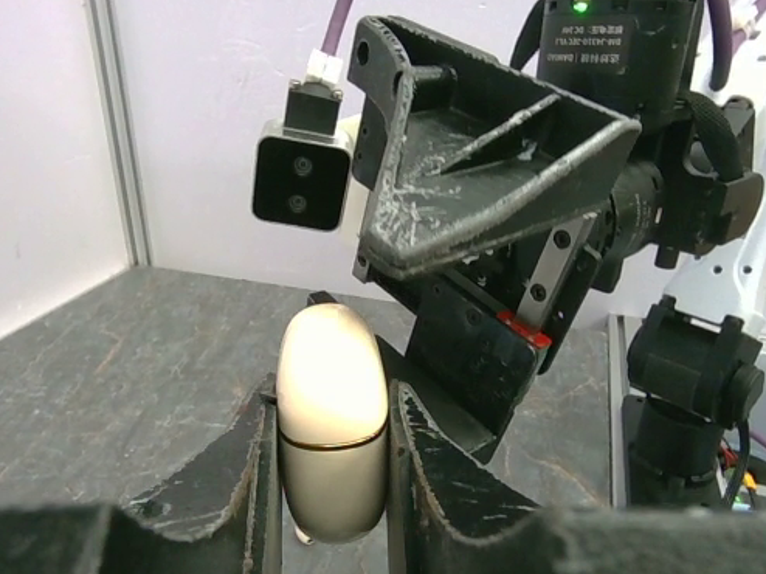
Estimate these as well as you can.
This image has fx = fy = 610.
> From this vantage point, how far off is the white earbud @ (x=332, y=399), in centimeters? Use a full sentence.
The white earbud @ (x=332, y=399) lies at roughly 11.5 cm from the camera.
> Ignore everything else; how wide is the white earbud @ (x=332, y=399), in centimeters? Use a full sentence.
For the white earbud @ (x=332, y=399), the width is 2.1 cm.
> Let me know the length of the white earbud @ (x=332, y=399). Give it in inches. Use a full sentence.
From one end to the other, the white earbud @ (x=332, y=399) is roughly 2.0 in.
